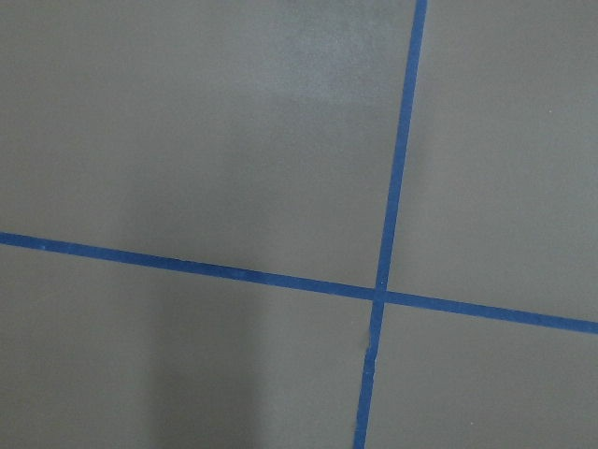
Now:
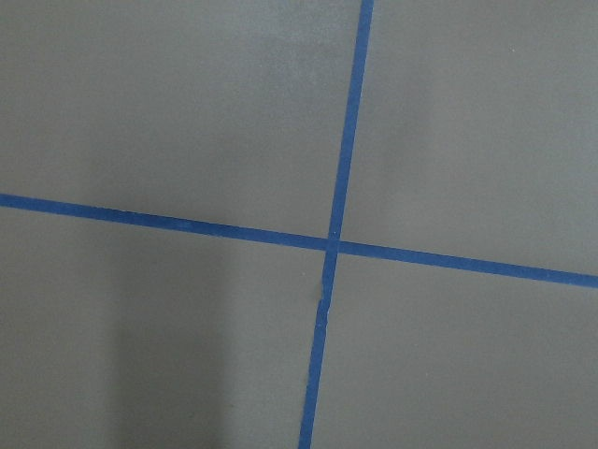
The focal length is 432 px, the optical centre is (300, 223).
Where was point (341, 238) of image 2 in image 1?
[388, 289]
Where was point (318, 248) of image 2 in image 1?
[365, 297]
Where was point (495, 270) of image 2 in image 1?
[537, 321]
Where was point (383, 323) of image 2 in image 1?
[428, 371]
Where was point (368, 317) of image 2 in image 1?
[414, 366]
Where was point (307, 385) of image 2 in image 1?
[355, 432]
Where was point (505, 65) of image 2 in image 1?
[543, 125]
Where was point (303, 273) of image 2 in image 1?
[351, 322]
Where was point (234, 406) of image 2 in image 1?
out of view
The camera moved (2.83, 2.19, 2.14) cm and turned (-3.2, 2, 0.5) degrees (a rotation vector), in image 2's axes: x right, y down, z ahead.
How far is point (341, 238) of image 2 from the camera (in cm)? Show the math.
Match in image 1: (388, 289)
Lens distortion: small
Corrected for the turn = (388, 289) rotated by (3.2, -2, -0.5) degrees = (372, 263)
Disparity in x = 372 − 341 = 31 px
Pixels from centre = 372 − 300 = 72 px
Depth = (focal length × move right − pixels from centre × move ahead) / disparity = (432 × 2.83 − 72 × 2.14) / 31 = (1222.56 − 154.08) / 31 = 1068.48 / 31 = 34.5 cm
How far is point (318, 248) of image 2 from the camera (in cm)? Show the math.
Match in image 1: (365, 297)
Lens distortion: small
Corrected for the turn = (365, 297) rotated by (3.2, -2, -0.5) degrees = (350, 272)
Disparity in x = 350 − 318 = 32 px
Pixels from centre = 350 − 300 = 50 px
Depth = (focal length × move right − pixels from centre × move ahead) / disparity = (432 × 2.83 − 50 × 2.14) / 32 = (1222.56 − 107) / 32 = 1115.56 / 32 = 34.9 cm
